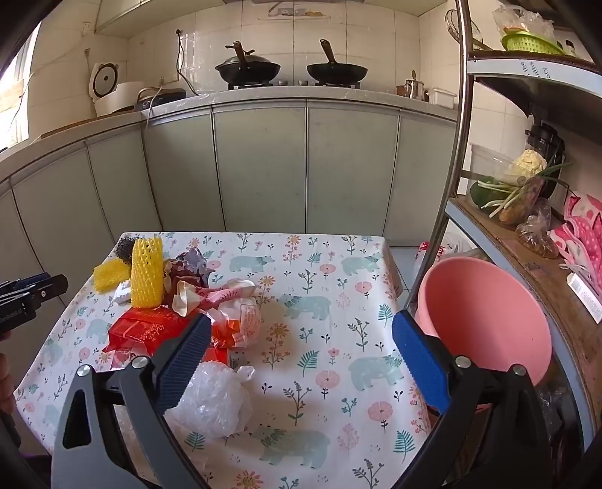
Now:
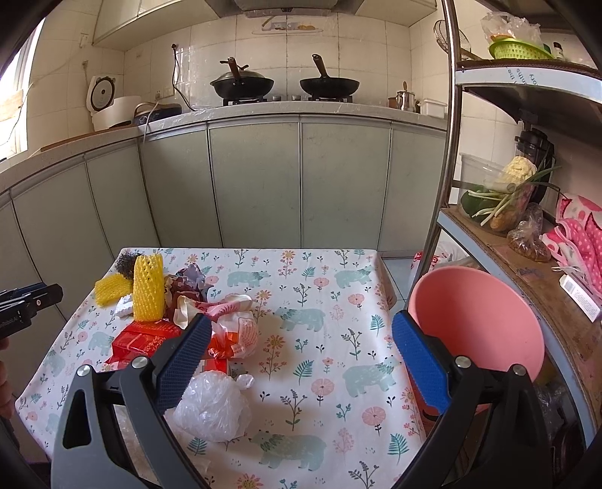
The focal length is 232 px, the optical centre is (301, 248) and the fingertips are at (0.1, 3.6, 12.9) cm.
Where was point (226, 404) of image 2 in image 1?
[225, 398]
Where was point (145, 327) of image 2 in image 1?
[142, 313]
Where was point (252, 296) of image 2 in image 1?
[255, 281]
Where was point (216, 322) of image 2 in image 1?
[216, 309]
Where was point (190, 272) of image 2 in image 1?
[191, 256]
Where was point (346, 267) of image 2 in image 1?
[353, 253]
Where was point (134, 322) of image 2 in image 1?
[132, 308]
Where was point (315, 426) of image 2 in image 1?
[319, 421]
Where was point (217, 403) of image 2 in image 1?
[215, 397]
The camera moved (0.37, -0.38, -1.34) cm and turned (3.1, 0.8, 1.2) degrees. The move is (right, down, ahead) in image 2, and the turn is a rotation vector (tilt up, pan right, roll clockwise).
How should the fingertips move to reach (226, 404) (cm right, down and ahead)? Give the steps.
Match in image 1: (225, 398)
Lens distortion: too large to triangulate
Estimated depth ≈ 13.8 cm
Right of the camera ≈ -5.6 cm
Down from the camera ≈ 11.7 cm
Offset = (right, down, depth) - fingertips = (-5.6, 11.7, 13.8) - (0.1, 3.6, 12.9) = (-5.7, 8.1, 0.9) cm
Between the fingers? no
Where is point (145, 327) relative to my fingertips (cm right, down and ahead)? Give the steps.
Match in image 1: (142, 313)
Lens distortion: too large to triangulate
Estimated depth ≈ 20.5 cm
Right of the camera ≈ -17.5 cm
Down from the camera ≈ 8.8 cm
Offset = (right, down, depth) - fingertips = (-17.5, 8.8, 20.5) - (0.1, 3.6, 12.9) = (-17.6, 5.2, 7.6) cm
Between the fingers? no
